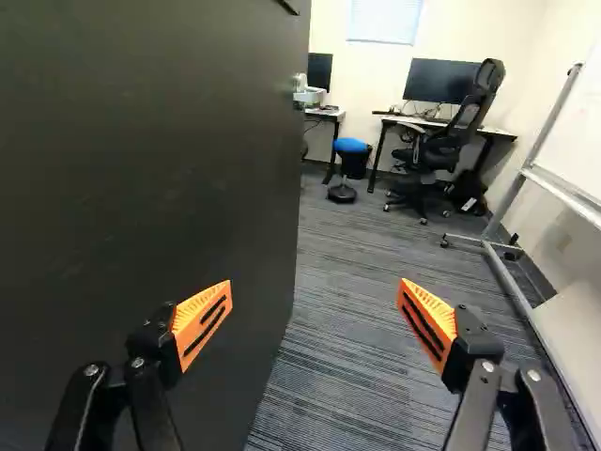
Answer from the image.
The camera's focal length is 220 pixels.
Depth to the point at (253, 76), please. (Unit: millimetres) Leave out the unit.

367

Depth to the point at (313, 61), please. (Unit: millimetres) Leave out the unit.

2412

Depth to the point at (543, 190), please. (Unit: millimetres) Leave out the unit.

1621

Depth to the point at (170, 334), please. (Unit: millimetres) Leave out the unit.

119

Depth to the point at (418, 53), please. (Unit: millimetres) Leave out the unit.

2302

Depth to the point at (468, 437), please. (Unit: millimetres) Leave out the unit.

75

